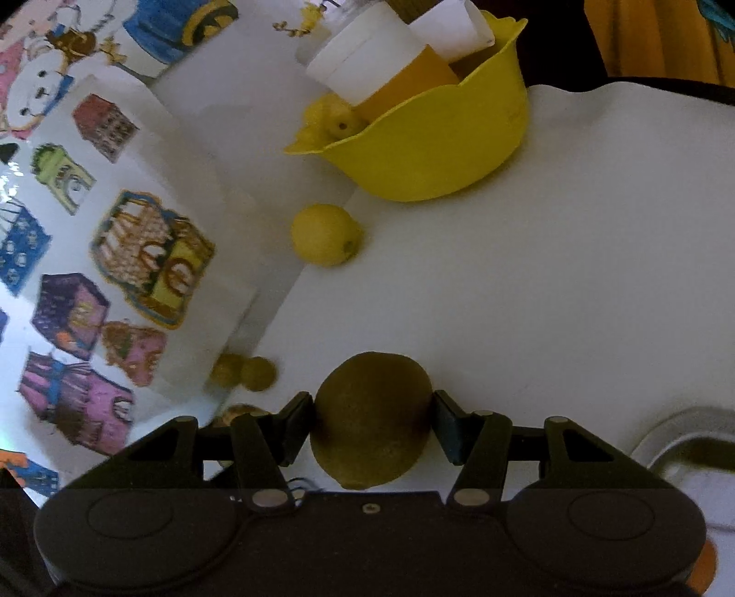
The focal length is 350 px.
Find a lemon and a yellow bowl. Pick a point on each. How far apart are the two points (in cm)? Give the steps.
Lemon: at (325, 235), depth ≈ 27.6 cm
Yellow bowl: at (450, 135), depth ≈ 19.2 cm
Gap in the image plane ≈ 9.9 cm
Depth gap = 27.6 - 19.2 = 8.4 cm
Total distance = √(gap in the image plane² + depth gap²) = √(9.9² + 8.4²) = 13.0 cm
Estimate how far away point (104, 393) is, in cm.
21.5
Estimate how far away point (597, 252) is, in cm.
16.6
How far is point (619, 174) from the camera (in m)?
0.176
